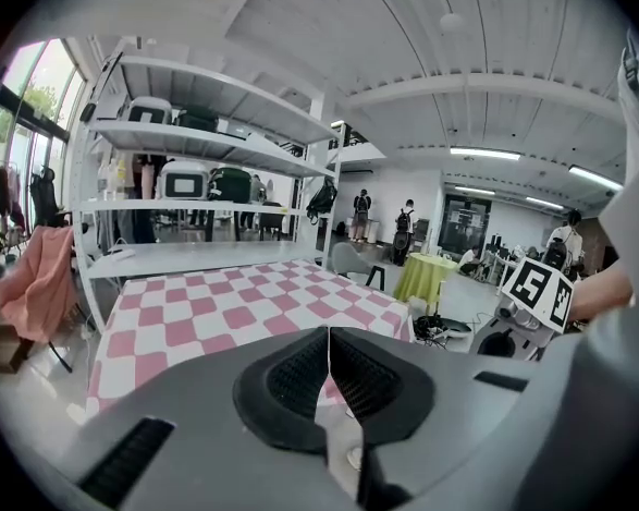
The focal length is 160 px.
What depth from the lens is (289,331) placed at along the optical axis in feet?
1.191

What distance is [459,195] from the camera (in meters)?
4.813

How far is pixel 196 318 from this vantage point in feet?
1.115

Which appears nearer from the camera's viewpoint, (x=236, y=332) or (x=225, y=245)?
(x=236, y=332)

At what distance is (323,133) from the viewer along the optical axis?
55.59 inches

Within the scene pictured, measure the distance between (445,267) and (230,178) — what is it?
204.5 cm

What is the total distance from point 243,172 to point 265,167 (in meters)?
0.529

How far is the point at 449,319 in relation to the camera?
154.1cm

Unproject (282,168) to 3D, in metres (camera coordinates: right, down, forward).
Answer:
(-0.381, -0.874, 1.514)

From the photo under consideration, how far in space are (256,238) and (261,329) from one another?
12.572 ft

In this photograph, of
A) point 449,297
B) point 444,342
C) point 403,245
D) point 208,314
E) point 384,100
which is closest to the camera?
point 208,314

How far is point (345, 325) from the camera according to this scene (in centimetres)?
40.6

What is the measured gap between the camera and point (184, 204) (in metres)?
0.798

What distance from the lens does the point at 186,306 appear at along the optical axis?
1.215ft

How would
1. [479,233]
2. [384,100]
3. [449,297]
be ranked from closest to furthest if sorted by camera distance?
[384,100]
[449,297]
[479,233]

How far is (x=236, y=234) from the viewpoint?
6.740 ft

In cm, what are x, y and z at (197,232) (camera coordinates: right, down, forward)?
(-151.2, -26.6, 178.0)

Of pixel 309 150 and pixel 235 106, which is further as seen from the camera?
pixel 309 150

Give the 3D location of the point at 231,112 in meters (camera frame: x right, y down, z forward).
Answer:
(-0.819, -1.274, 1.094)

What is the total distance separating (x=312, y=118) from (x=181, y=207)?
4.147 feet

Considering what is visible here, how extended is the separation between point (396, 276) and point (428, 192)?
9.242 ft

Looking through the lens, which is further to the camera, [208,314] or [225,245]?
[225,245]

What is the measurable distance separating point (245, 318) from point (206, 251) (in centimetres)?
112.8
